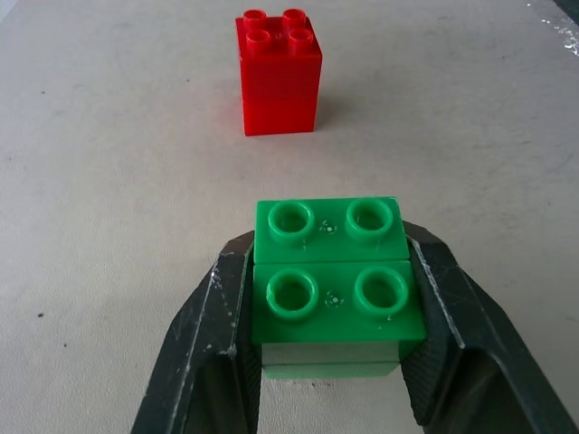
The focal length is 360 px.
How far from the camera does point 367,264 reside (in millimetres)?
76

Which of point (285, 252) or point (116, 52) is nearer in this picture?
point (285, 252)

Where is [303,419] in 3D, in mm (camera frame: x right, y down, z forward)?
(3, 50, 88)

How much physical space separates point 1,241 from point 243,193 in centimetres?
9.0

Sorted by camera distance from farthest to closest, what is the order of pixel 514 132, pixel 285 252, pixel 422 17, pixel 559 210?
pixel 422 17 → pixel 514 132 → pixel 559 210 → pixel 285 252

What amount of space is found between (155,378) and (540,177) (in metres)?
0.167

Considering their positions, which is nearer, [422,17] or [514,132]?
[514,132]

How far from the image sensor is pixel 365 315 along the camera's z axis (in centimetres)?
6.9

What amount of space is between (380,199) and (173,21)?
0.199m

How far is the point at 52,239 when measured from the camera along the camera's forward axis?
0.426 ft

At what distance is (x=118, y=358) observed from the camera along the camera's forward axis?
0.108 metres

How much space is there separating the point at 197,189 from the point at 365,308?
0.319ft

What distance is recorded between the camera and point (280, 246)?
7.9 cm

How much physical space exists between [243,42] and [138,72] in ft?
0.263

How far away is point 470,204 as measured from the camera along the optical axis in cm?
14.3

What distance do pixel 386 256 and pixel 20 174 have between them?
0.152 m

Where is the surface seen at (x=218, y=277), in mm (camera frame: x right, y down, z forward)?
(-14, 12, 71)

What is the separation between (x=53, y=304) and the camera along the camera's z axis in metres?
0.117

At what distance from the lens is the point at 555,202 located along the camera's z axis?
0.145 metres

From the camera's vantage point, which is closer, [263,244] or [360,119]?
[263,244]

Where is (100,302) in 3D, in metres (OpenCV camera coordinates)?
(-0.063, 0.028, 0.118)

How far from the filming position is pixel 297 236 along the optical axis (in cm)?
7.7

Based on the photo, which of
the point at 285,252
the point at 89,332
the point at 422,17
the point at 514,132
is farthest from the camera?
the point at 422,17
